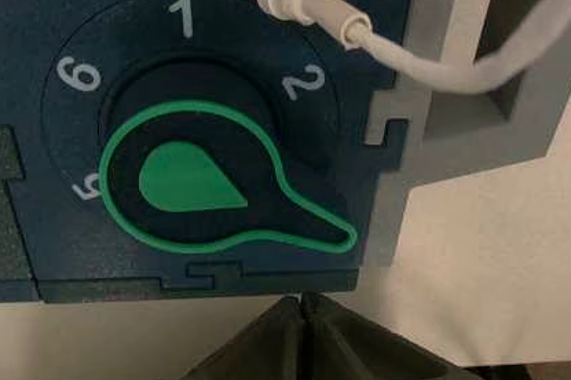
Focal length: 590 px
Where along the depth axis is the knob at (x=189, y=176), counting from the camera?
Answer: approximately 130 millimeters
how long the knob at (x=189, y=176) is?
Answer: approximately 54 millimeters
